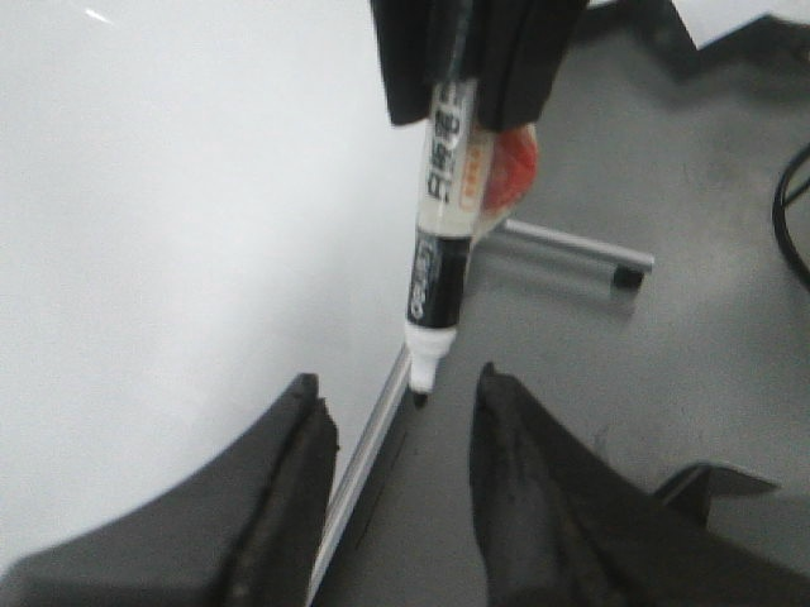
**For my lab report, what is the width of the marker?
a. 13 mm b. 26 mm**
a

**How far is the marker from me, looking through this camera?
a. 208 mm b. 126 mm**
b

